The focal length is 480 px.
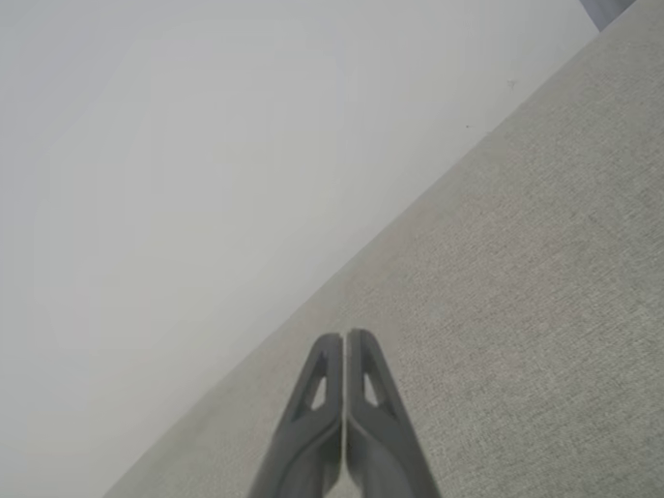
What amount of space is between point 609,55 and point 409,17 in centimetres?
27.0

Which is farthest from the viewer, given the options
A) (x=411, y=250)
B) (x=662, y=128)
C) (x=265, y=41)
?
(x=265, y=41)

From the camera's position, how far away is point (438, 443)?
0.233 metres

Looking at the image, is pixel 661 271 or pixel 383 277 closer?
pixel 661 271

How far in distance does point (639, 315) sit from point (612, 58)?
0.219m

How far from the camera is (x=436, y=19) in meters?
0.549

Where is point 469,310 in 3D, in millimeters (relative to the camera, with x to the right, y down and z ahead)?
(80, 36, 275)

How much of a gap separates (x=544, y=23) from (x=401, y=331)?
0.447m

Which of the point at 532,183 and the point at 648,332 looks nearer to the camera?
the point at 648,332

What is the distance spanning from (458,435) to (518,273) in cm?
9.5

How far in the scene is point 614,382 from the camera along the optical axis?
0.608ft

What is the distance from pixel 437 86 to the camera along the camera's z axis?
0.579 m

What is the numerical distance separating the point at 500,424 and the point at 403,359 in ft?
0.288

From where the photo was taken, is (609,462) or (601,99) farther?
(601,99)

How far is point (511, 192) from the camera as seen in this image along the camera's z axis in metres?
0.317

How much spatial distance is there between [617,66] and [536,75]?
27.6 centimetres

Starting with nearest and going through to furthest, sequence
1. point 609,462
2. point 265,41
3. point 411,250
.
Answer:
1. point 609,462
2. point 411,250
3. point 265,41

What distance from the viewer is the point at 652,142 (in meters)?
0.245

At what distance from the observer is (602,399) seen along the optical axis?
0.605 feet

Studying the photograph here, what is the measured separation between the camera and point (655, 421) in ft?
0.544

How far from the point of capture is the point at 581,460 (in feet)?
0.586

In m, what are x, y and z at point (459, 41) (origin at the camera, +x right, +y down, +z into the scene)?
(0.150, -0.244, 0.560)

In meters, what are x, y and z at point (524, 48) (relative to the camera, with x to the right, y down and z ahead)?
(0.229, -0.238, 0.566)
